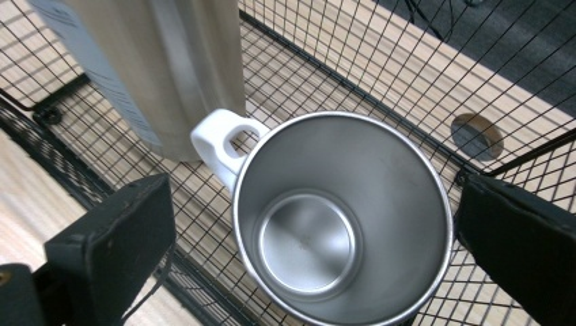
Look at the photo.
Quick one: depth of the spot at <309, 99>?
about 26.5 cm

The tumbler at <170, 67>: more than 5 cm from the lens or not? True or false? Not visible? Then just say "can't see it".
true

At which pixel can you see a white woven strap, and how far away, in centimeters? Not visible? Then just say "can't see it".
can't see it

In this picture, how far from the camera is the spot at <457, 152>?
about 25.7 cm

